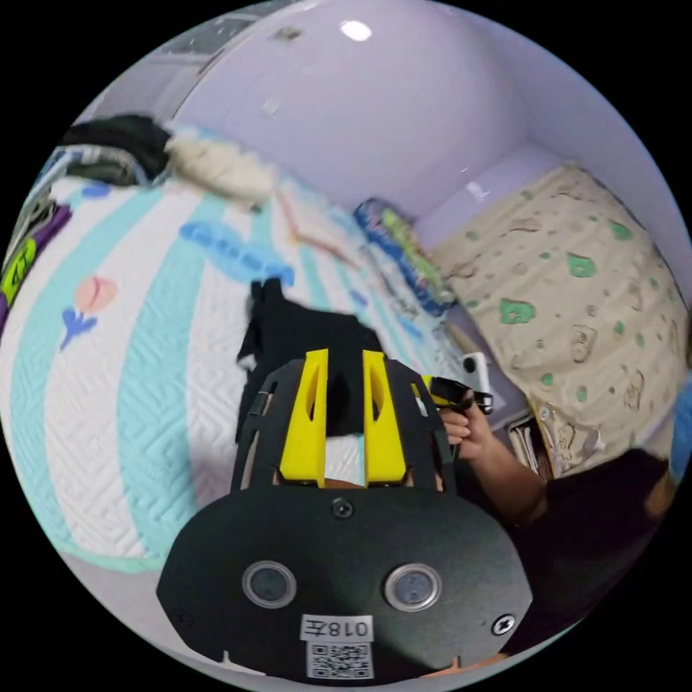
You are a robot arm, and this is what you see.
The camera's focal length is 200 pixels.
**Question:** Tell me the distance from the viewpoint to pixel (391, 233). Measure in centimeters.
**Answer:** 195.8 centimeters

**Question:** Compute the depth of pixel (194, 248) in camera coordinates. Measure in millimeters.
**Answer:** 386 millimeters

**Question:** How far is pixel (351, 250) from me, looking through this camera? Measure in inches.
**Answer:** 50.1 inches

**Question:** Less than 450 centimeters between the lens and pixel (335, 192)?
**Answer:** Yes

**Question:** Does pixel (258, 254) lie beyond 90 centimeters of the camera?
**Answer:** No

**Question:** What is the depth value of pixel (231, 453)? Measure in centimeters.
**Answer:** 25.4 centimeters

